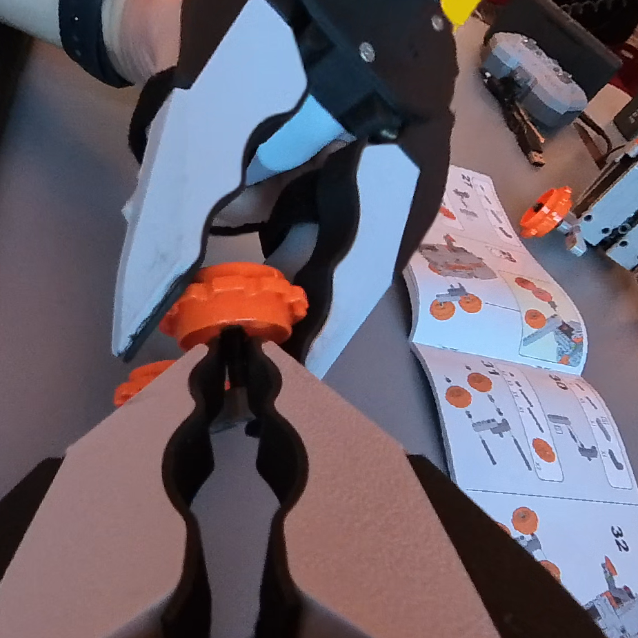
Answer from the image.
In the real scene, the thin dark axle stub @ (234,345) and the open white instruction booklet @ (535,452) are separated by 8 inches, point to point.
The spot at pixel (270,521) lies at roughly 8 inches from the camera.
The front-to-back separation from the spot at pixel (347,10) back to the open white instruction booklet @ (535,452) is 4 inches.
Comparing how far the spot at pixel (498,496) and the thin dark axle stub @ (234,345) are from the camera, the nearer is the thin dark axle stub @ (234,345).
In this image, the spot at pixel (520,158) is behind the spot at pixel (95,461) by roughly 17 inches.
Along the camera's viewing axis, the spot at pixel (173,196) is 5 inches out.
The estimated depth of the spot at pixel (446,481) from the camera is 4 inches.
